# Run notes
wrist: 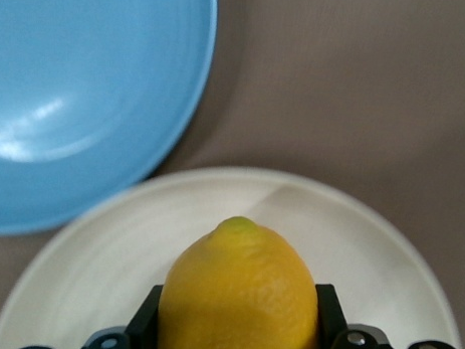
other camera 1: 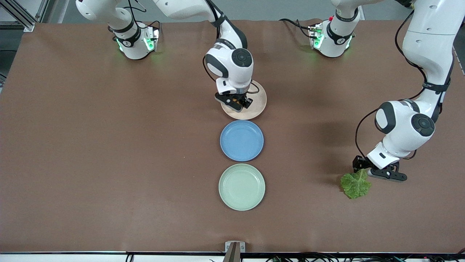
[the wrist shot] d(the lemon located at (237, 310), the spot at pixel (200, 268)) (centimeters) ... 2.0
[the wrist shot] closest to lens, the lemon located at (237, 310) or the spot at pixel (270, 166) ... lemon located at (237, 310)
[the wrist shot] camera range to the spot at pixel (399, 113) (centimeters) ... 19.6
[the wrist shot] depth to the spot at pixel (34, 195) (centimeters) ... 19.1
